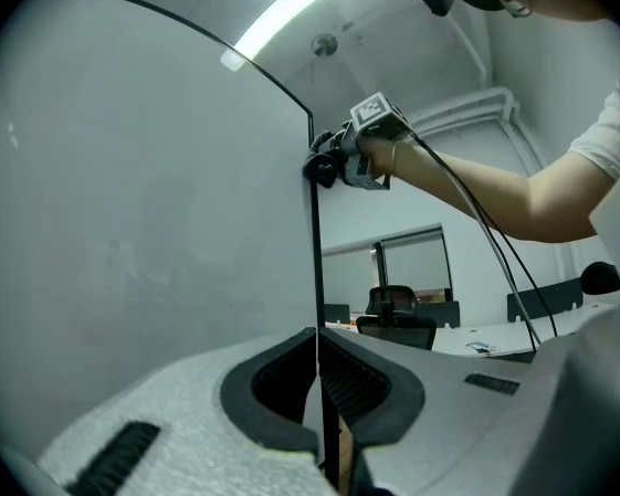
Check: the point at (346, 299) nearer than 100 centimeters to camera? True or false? False
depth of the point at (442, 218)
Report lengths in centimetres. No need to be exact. Approximately 145 centimeters.
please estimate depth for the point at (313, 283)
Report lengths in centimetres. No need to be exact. It's roughly 28 centimeters from the lens.
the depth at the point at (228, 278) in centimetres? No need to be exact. 17 centimeters from the camera.
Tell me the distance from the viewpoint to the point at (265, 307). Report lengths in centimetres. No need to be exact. Around 20 centimeters.
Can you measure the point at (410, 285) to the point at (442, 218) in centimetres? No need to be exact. About 82 centimeters.
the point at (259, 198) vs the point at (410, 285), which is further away Farther: the point at (410, 285)
